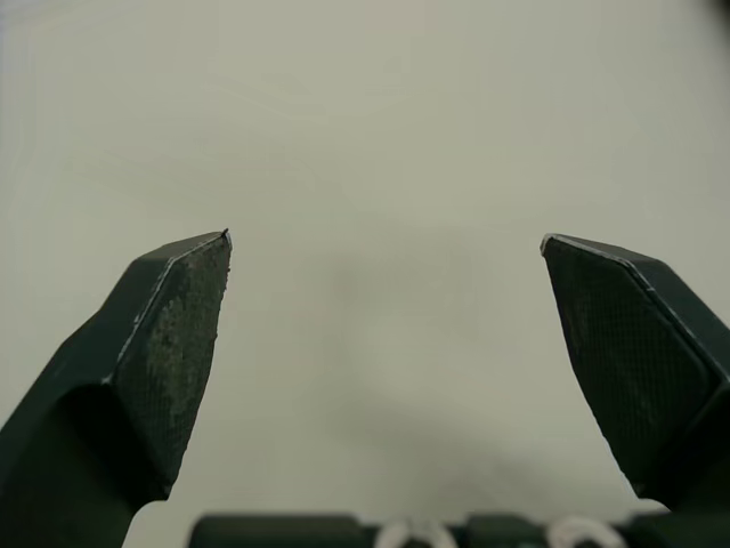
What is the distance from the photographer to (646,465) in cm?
6.5

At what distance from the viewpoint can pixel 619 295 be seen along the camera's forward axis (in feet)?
0.231

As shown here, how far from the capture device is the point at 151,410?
0.200 ft

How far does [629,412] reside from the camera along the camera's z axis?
68 millimetres

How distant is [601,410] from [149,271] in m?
0.076

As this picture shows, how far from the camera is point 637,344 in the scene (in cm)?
6.7

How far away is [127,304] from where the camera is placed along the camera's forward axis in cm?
6.2

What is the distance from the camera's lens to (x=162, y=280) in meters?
0.065

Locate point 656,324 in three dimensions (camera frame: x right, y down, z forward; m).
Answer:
(0.041, 0.007, 0.063)

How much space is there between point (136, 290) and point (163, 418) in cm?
1.9

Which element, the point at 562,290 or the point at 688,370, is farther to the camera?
the point at 562,290

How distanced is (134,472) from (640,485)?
2.88 inches

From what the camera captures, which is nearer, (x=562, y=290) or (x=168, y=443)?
(x=168, y=443)

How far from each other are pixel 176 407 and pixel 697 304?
7.7cm

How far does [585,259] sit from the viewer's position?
0.081 metres

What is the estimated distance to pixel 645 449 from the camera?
65 millimetres

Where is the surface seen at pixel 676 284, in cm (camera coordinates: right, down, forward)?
(4.6, 0.2, 6.6)

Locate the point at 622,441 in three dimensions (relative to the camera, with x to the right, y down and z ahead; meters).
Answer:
(0.040, 0.027, 0.070)

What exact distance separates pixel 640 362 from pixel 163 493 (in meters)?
0.073

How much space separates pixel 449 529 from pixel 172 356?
4.5 centimetres

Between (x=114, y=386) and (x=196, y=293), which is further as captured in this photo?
(x=196, y=293)
